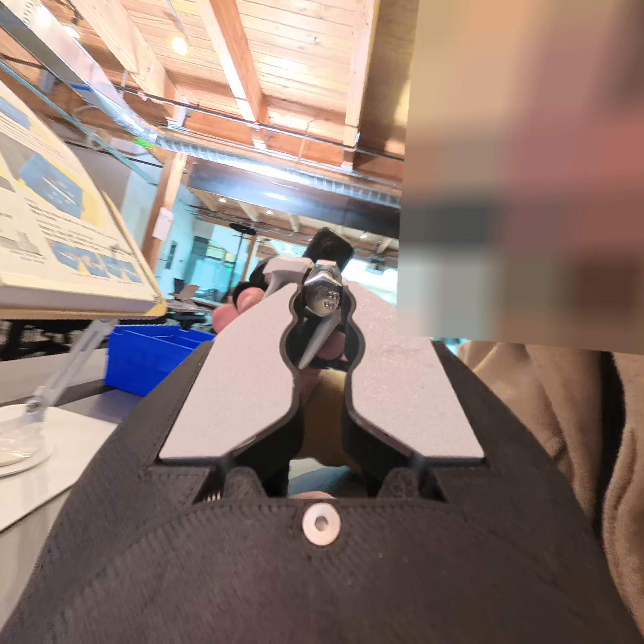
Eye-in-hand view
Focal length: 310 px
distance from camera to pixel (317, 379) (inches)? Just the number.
11.4

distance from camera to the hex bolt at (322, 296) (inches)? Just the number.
5.3

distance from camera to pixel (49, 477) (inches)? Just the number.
11.3

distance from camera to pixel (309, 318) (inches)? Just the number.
8.9

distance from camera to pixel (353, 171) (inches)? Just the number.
167.9

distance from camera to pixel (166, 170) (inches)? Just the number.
169.7

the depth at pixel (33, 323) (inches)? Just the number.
93.4

